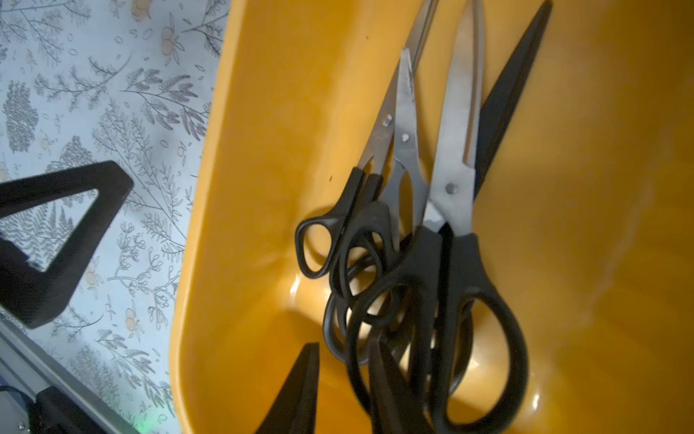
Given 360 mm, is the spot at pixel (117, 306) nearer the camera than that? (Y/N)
Y
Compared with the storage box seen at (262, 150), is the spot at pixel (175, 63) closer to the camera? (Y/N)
N
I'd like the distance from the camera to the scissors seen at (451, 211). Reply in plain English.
The camera is 97 mm from the scissors seen at (451, 211).
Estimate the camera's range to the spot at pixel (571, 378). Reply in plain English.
101 mm, roughly.
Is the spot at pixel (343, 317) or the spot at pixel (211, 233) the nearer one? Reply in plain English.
It looks like the spot at pixel (211, 233) is nearer.
